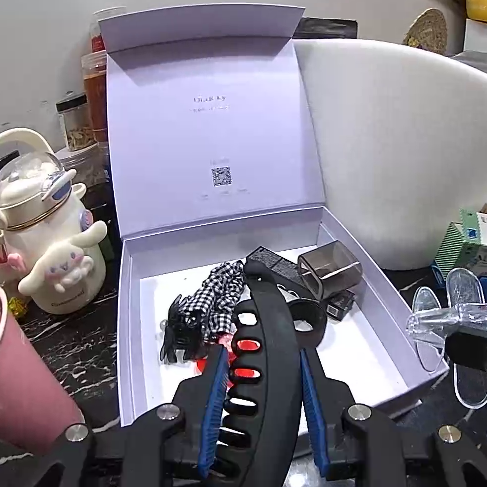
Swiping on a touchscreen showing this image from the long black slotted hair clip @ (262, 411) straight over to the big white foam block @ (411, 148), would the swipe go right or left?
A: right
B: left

A

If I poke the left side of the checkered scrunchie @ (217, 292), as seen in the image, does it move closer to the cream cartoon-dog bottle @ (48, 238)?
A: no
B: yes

A

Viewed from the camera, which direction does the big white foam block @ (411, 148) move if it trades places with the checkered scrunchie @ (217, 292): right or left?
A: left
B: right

A

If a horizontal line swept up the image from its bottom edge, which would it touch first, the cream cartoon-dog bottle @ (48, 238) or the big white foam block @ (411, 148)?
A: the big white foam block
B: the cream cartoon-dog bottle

B

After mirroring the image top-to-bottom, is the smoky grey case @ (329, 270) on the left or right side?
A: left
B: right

B

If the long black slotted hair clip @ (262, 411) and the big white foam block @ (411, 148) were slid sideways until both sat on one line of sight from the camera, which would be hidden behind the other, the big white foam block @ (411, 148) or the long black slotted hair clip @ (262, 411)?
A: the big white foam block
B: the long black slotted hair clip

A

